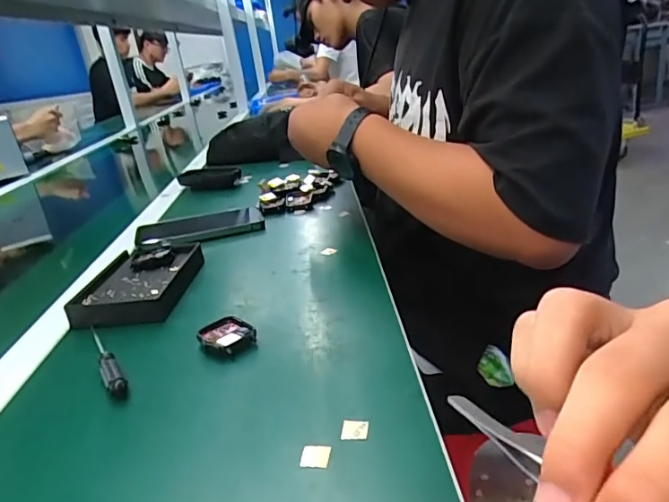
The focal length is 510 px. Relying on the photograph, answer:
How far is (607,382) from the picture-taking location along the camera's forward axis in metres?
0.15

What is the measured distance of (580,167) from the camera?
1.421 ft

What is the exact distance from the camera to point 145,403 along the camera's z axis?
0.36 m

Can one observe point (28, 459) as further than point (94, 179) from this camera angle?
No

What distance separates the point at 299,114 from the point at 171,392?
330 mm

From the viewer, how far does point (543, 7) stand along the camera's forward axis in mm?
414

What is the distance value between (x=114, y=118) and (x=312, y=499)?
8.342 feet

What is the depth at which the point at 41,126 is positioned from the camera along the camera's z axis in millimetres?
1491

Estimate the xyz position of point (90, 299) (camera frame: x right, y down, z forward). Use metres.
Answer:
(-0.231, 0.046, 0.484)

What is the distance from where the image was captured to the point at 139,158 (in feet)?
5.70

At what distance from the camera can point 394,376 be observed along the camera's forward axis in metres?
0.35

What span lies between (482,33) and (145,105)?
258.2cm

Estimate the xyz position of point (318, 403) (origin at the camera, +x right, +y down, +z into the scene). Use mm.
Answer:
(-10, 101, 335)

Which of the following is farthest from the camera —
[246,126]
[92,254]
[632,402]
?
[92,254]

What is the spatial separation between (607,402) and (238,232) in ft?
1.79

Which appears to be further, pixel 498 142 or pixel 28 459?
pixel 498 142

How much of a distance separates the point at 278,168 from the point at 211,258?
0.42 m

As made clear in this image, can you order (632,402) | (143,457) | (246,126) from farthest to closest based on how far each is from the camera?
(246,126)
(143,457)
(632,402)

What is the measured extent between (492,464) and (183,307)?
89.0 centimetres

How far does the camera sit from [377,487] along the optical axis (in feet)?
0.87

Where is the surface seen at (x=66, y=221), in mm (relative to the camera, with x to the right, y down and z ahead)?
(-875, -95, 1679)

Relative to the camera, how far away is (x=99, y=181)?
1638 mm
